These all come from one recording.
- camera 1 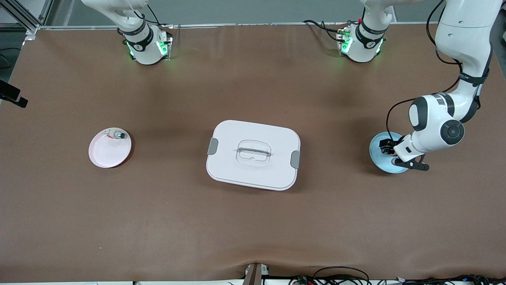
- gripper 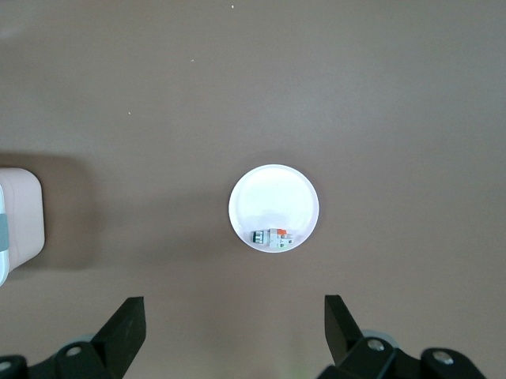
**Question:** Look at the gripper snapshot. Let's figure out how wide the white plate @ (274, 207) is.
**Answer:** Roughly 0.186 m.

